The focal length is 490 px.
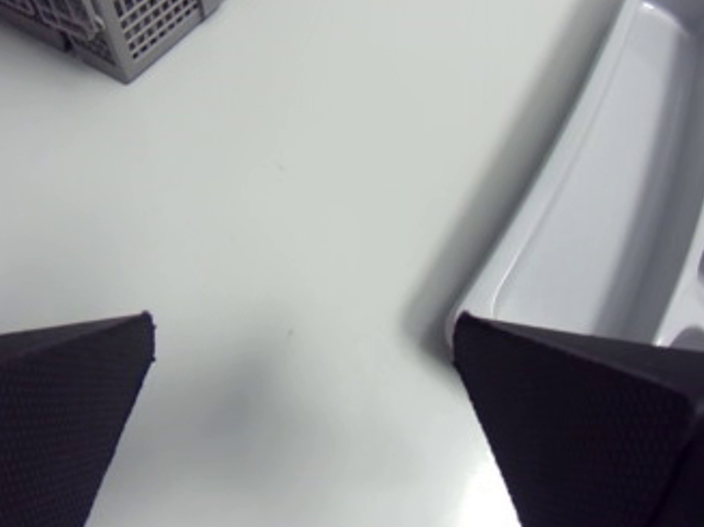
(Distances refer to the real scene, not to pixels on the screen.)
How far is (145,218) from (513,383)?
192mm

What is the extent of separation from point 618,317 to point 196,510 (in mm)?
212

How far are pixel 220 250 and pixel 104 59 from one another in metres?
0.131

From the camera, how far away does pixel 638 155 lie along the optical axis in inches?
10.12

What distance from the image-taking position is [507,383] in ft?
0.281

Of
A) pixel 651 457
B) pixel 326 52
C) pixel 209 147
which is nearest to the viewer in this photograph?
pixel 651 457

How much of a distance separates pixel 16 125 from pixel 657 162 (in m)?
0.389

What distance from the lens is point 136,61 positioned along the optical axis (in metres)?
0.234

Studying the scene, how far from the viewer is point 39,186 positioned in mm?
220

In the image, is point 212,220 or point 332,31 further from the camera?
point 332,31

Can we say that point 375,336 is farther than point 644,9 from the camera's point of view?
No

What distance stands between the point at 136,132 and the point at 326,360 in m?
0.153

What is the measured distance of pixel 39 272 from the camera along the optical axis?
8.07 inches

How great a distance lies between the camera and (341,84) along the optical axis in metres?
0.255

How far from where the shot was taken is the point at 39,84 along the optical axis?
24.1 centimetres

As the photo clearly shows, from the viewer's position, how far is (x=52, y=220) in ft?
0.703

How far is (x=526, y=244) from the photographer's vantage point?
0.193 m

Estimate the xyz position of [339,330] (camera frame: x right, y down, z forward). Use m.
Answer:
(-0.005, 0.029, 0.211)

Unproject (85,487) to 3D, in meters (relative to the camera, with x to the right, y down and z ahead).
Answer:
(-0.044, 0.040, 0.069)

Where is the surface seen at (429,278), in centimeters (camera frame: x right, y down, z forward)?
(3.5, 0.7, 22.2)

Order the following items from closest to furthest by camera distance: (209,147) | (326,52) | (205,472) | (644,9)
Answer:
(205,472)
(209,147)
(326,52)
(644,9)

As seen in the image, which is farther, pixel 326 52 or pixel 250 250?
pixel 326 52

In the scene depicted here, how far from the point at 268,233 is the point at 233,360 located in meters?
0.060
